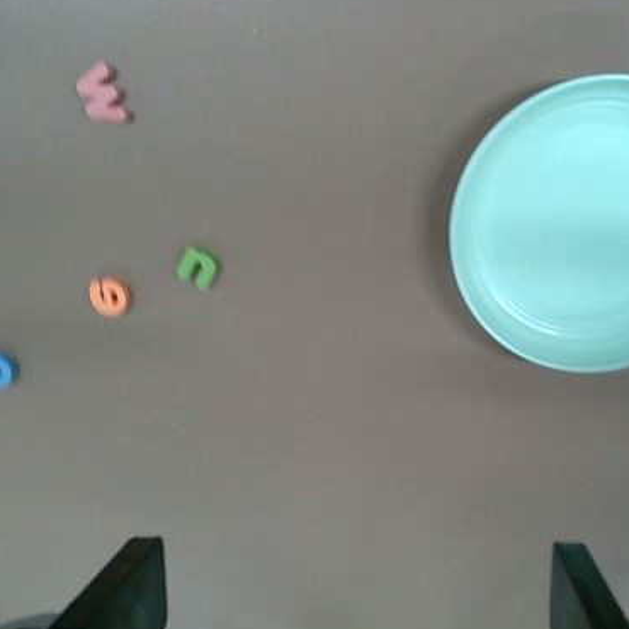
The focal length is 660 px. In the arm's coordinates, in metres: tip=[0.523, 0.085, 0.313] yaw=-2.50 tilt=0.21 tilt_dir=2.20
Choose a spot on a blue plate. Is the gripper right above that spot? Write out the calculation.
Blue plate: pixel (600, 230)
Going straight down, the gripper lands at: (387, 257)
Error right in the image ~ 0.147 m
Error up in the image ~ 0.018 m
Image right, in the arm's axes = (cos(yaw), sin(yaw)) = (cos(-2.50), sin(-2.50)) = (-0.801, -0.598)
Image up, in the arm's axes = (-sin(yaw), cos(yaw)) = (0.598, -0.801)
Move = error right * image right + error up * image up = 0.147 * (-0.801, -0.598) + 0.018 * (0.598, -0.801) = (-0.107, -0.102) m
Goal = tip + move = (0.523, 0.085) + (-0.107, -0.102) = (0.416, -0.017) m
Distance to move = sqrt((-0.107)**2 + (-0.102)**2) = 0.148 m
Lined up (within 0.02 m)? 0.148 >= 0.02, so no
